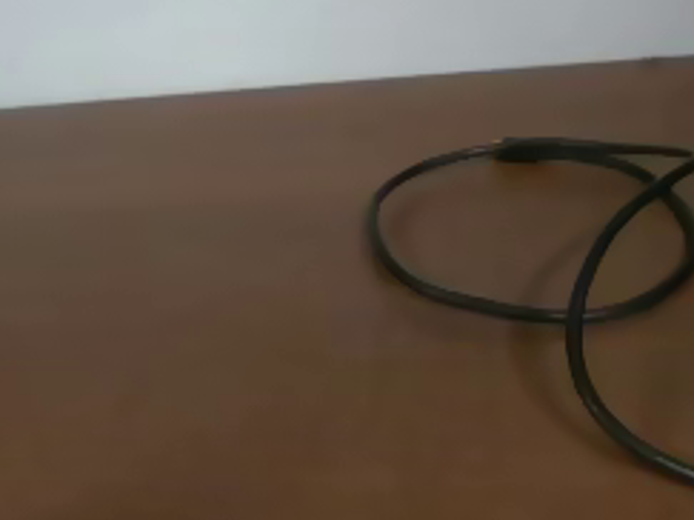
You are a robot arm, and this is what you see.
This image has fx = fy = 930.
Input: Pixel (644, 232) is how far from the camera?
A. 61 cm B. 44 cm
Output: B
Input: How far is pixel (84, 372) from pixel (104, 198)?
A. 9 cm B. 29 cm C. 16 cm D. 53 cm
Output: C
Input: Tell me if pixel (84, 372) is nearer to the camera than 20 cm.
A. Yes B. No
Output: B
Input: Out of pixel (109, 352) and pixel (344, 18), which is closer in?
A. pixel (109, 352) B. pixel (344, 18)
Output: A
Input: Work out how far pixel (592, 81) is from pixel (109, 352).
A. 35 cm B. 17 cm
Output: A
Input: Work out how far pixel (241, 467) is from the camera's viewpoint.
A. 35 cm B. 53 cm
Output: A
